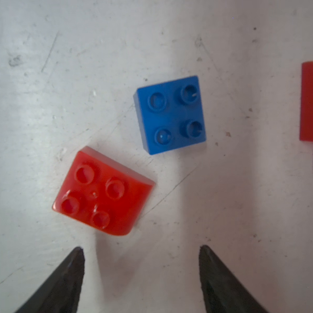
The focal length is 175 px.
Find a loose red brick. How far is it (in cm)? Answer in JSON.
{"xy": [101, 192], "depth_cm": 9.3}
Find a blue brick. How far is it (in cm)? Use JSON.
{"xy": [171, 113], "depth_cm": 9.2}
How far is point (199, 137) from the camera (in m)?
0.094
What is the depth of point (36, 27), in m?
0.092
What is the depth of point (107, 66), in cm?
10.0
